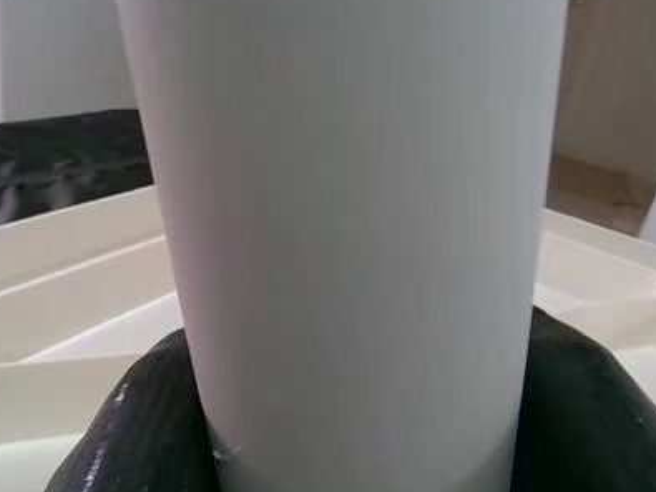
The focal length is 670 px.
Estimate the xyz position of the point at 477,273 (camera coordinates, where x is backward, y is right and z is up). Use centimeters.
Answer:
(-5.8, 1.3, -0.2)

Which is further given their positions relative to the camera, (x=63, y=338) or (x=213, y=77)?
(x=63, y=338)

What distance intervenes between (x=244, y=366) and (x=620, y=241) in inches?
15.52

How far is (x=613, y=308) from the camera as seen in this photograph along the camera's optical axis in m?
0.366

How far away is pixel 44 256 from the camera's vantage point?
0.335 metres

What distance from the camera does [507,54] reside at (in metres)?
0.055

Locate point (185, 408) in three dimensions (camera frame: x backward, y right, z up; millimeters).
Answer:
(-66, -14, -16)

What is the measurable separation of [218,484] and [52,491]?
1.7cm

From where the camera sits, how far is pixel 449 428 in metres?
0.062

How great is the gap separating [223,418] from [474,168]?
0.109ft

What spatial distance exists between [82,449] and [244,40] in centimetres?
4.0

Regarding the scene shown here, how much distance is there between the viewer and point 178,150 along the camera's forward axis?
5.7 cm

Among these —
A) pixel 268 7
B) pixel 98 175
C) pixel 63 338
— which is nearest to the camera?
pixel 268 7

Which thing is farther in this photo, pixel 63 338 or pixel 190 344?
pixel 63 338

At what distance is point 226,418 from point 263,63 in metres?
0.033

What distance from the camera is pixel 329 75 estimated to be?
0.053 meters

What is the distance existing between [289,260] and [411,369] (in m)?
0.014

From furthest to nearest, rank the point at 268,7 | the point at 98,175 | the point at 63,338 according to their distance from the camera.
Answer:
the point at 98,175, the point at 63,338, the point at 268,7

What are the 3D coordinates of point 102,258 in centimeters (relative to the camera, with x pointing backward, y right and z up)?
(-33.1, -11.3, -0.6)

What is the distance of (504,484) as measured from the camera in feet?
0.233

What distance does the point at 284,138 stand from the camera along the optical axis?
2.10 inches

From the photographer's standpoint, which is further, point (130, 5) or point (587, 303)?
point (587, 303)

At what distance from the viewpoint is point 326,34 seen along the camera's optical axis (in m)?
0.052
